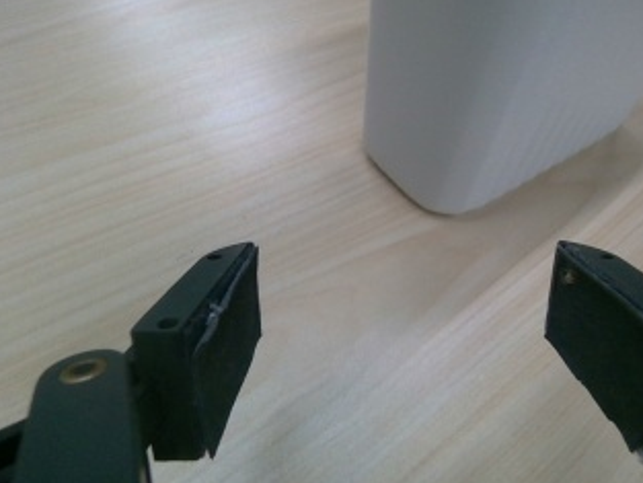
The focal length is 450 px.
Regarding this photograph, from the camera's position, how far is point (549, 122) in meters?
0.169

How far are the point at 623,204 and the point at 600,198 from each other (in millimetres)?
11

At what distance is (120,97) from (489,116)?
0.187m

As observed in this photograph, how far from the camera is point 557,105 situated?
0.162 m

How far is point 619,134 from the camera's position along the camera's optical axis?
0.764 ft

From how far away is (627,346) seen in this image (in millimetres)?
69

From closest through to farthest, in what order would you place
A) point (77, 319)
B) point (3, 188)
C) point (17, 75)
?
point (77, 319), point (3, 188), point (17, 75)

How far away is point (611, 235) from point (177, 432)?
198mm

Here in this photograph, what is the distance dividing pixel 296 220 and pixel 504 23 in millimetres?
109

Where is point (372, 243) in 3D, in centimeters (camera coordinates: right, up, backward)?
(2.2, -0.1, -18.7)

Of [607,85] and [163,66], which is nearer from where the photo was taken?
[607,85]

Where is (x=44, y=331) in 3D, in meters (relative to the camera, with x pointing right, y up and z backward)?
(-0.096, -0.031, -0.163)

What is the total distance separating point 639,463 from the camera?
136mm

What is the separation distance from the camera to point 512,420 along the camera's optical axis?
14.5 cm

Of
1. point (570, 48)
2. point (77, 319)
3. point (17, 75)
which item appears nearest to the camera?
point (570, 48)

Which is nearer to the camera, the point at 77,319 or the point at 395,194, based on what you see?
the point at 77,319

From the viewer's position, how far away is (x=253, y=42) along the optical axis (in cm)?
27.4

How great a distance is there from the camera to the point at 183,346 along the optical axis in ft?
0.223

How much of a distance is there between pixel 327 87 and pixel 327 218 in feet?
0.307

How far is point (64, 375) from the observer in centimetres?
6.7

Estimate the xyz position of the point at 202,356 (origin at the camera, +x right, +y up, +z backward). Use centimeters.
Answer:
(-1.9, -1.8, -7.2)

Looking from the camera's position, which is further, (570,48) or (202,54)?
(202,54)

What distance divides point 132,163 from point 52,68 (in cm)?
9.0
